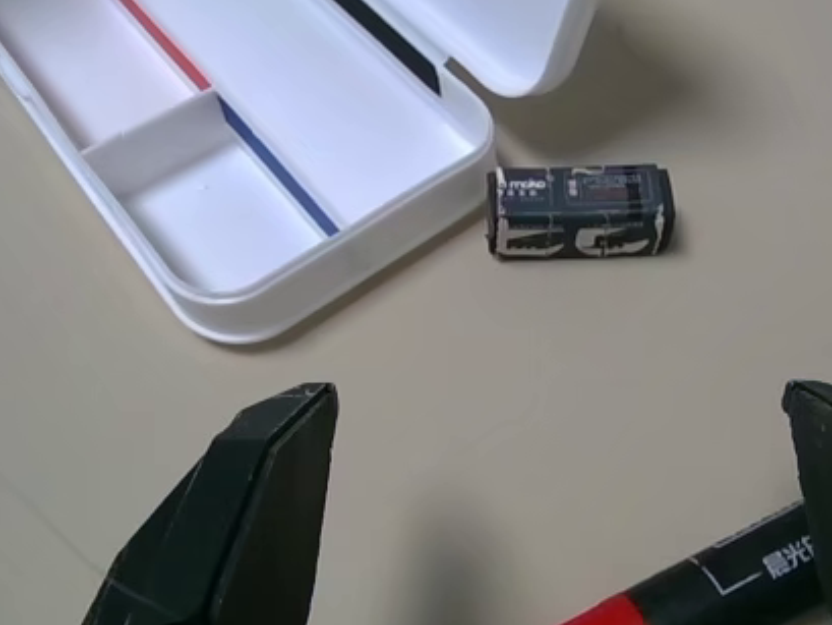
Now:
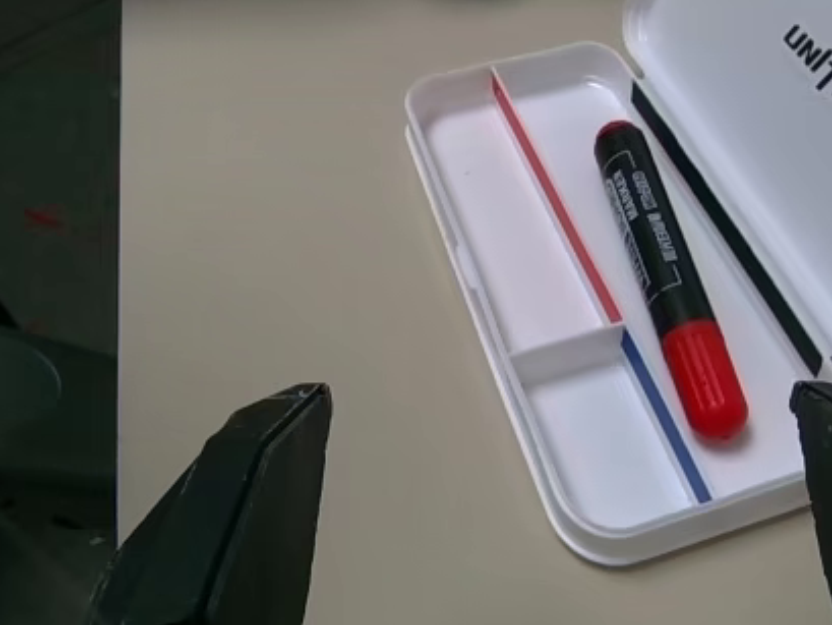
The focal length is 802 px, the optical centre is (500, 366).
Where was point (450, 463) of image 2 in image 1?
[41, 292]
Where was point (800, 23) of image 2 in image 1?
out of view
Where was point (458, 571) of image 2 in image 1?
[73, 402]
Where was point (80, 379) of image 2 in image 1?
out of view
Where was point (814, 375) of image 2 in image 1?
[434, 88]
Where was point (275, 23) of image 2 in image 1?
out of view
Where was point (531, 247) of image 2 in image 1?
[96, 39]
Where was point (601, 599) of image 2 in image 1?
[249, 379]
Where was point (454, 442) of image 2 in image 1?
[43, 270]
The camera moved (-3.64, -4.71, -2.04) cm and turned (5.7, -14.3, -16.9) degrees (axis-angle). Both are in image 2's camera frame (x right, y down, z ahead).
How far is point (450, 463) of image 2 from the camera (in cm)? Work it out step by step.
Same point in image 1: (41, 292)
Lens distortion: small
Without the rotation = (41, 292) rotated by (-5.7, 14.3, 16.9) degrees = (303, 286)
Disparity in y = 286 - 463 = -177 px
Pixels from centre = 286 - 366 = -80 px
Depth = (focal length × move down - pixels from centre × move ahead) / disparity = (802 × (-4.71) - (-80) × (-2.04)) / (-177) = (-3777.42 - 163.2) / (-177) = -3940.62 / (-177) = 22.3 cm
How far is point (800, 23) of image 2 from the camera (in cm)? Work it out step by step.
Same point in image 1: out of view, so can't triangulate
Depth ≈ 23.9 cm
